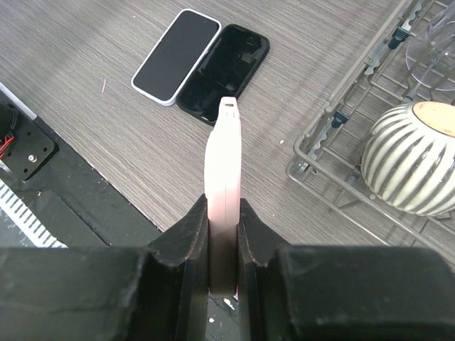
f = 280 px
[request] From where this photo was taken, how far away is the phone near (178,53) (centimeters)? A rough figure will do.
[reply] Along the camera's viewing axis, the phone near (178,53) is 40 centimeters out.
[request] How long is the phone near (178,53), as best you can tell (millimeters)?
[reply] Lengthwise, the phone near (178,53) comes in at around 151 millimeters.
